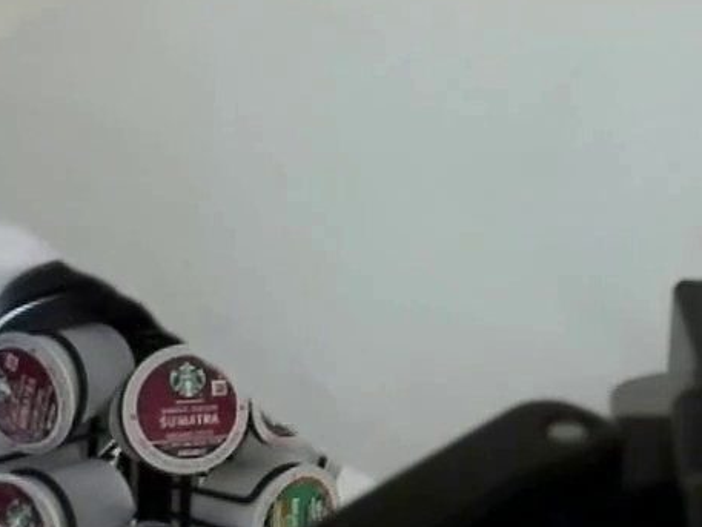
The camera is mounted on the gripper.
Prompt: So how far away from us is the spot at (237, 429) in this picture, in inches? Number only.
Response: 18.1

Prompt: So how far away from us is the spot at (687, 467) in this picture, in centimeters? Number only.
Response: 10.7

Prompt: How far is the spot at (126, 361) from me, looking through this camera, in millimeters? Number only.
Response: 491

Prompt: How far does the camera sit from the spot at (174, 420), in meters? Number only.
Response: 0.455

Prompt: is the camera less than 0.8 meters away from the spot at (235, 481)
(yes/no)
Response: Yes.

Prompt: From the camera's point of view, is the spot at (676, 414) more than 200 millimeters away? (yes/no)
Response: No.

